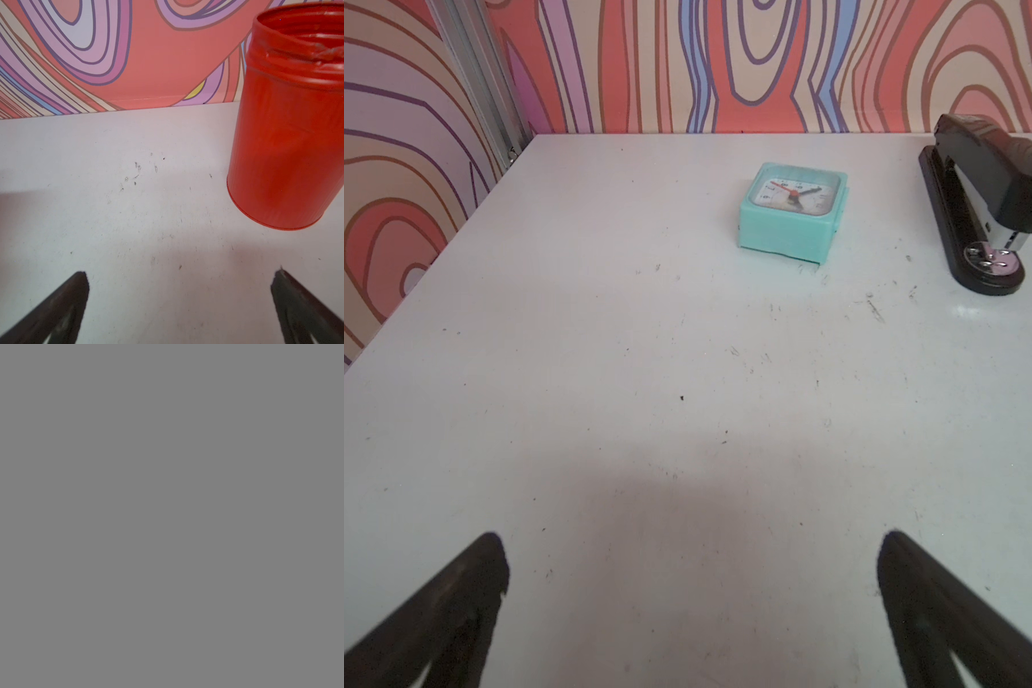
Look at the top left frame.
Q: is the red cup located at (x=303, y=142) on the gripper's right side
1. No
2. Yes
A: 2.
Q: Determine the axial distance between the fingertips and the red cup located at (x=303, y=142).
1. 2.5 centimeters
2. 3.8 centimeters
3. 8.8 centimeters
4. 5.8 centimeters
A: 4.
